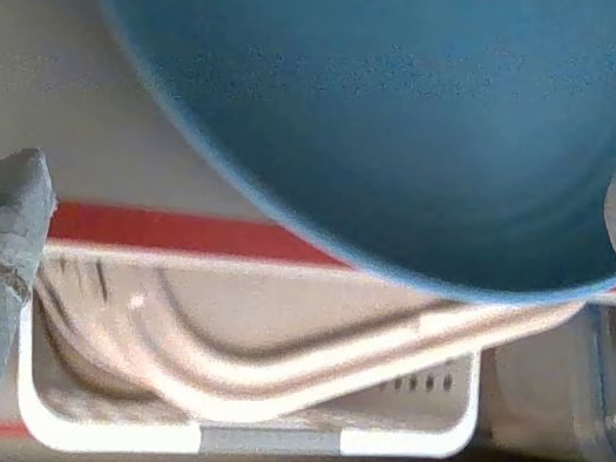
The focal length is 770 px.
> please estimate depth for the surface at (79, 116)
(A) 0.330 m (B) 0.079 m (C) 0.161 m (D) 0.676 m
(C)
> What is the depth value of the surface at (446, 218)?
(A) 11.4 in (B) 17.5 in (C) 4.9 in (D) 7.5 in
(D)
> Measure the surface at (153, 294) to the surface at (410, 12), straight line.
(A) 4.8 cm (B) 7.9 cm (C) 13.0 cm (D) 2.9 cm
(C)
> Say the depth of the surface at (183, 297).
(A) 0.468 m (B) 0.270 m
(B)
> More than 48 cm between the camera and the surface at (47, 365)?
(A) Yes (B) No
(B)
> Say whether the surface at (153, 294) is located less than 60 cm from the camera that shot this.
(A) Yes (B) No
(A)
